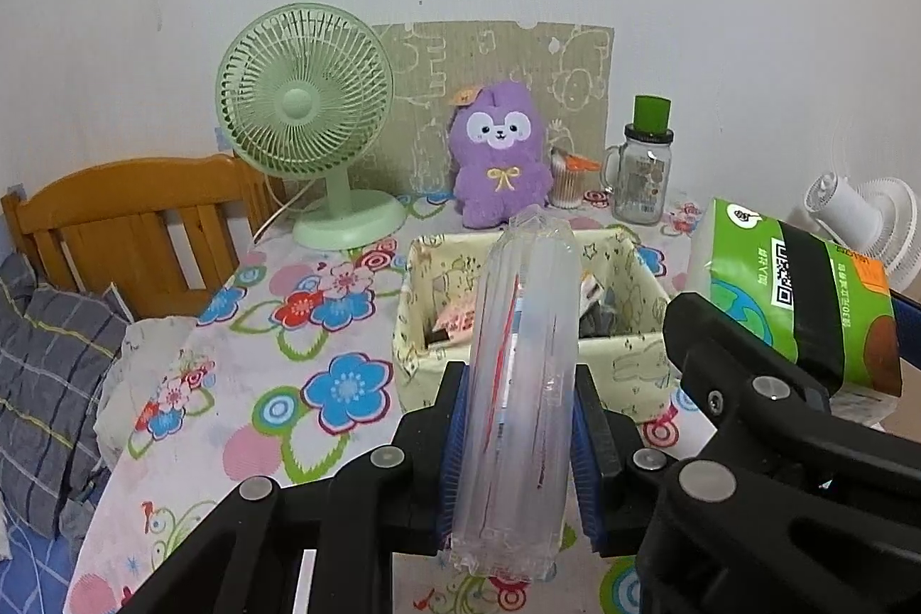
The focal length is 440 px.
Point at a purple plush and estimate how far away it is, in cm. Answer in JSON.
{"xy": [494, 135], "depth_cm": 59.1}
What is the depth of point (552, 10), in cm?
59.0
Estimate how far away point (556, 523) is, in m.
0.093
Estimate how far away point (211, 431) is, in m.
0.290
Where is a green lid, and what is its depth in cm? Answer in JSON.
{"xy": [652, 110], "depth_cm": 55.3}
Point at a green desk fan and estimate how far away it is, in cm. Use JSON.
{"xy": [304, 84], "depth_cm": 40.1}
